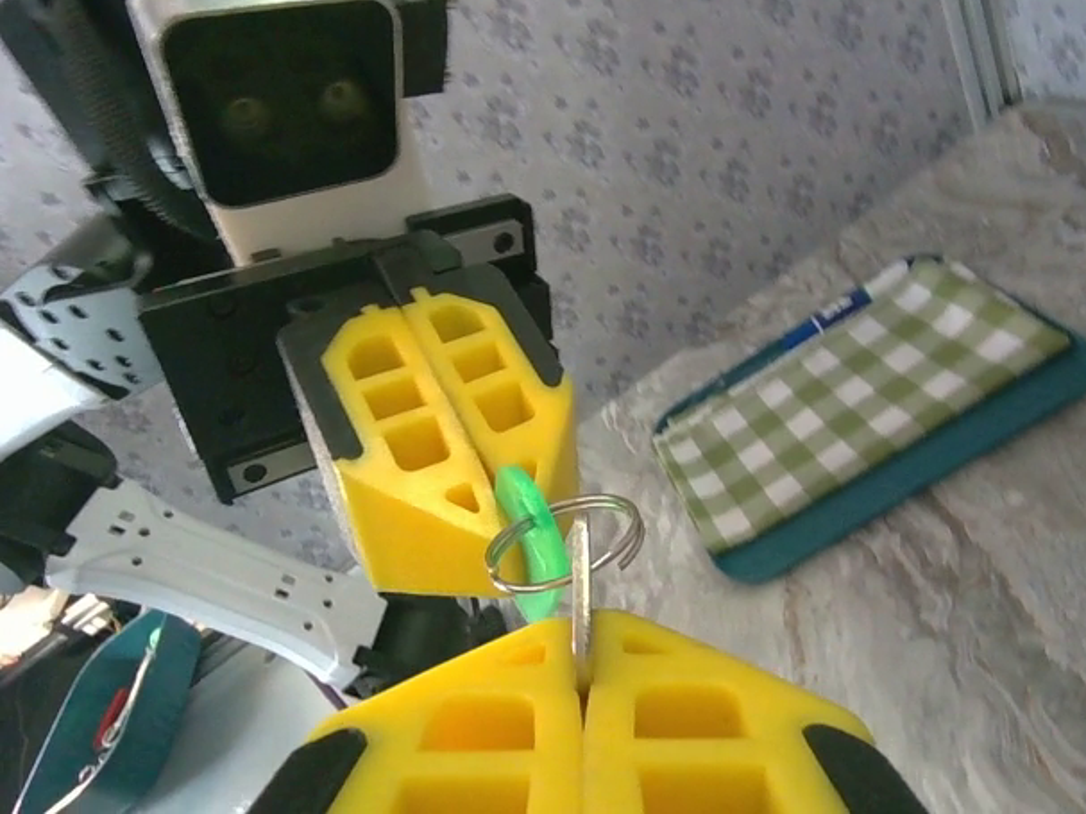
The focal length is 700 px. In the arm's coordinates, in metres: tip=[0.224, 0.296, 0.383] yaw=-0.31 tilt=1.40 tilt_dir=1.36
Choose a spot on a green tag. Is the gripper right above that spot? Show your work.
Green tag: at (519, 496)
Spot straight below the gripper: below the image
Gap right in the image ~ -0.008 m
Gap up in the image ~ 0.028 m
Image right, in the arm's axes = (cos(yaw), sin(yaw)) = (cos(-0.31), sin(-0.31)) = (0.952, -0.305)
Image up, in the arm's axes = (-sin(yaw), cos(yaw)) = (0.305, 0.952)
Move = gap right * image right + gap up * image up = -0.008 * (0.952, -0.305) + 0.028 * (0.305, 0.952) = (0.001, 0.029) m
Target = tip + move = (0.224, 0.296) + (0.001, 0.029) = (0.225, 0.325) m
Length of the move = sqrt(0.001**2 + 0.029**2) = 0.029 m
Lined up (within 0.02 m)? 0.029 >= 0.02, so no
